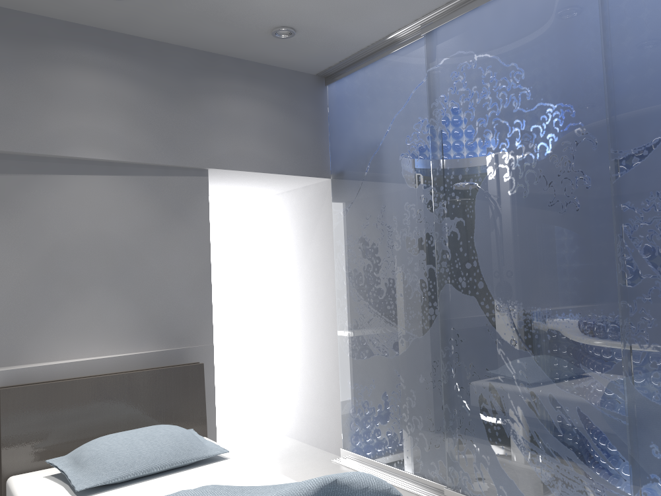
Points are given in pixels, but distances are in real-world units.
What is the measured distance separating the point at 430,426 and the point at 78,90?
2756 millimetres

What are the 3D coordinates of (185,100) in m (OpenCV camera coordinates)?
(-0.89, -0.91, 3.61)

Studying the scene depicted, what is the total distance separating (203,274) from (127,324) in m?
0.54

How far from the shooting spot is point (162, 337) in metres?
3.46

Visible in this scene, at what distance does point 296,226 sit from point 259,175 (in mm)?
768

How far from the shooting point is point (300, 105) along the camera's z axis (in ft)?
13.6

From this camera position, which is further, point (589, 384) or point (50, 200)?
point (50, 200)

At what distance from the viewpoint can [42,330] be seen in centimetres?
310

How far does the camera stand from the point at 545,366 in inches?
109

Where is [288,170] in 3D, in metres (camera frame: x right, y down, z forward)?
(-0.29, -0.53, 4.04)

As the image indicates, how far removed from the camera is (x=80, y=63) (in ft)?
10.6

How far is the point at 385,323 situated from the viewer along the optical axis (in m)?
3.75

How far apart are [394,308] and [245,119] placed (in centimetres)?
156

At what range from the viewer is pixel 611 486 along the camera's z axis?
2.51m

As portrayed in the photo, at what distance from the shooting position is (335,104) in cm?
418

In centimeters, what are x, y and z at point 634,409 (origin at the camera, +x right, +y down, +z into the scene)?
(125, 67, 241)

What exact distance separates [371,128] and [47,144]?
194 cm

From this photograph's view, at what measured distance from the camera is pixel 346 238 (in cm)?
408

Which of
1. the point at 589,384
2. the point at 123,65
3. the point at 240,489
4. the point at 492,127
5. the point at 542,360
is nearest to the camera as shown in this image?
the point at 240,489

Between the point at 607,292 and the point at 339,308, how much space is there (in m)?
2.00

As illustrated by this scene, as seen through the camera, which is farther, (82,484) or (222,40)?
(222,40)

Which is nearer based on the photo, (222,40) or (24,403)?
(24,403)

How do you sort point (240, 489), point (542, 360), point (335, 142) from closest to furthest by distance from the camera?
1. point (240, 489)
2. point (542, 360)
3. point (335, 142)
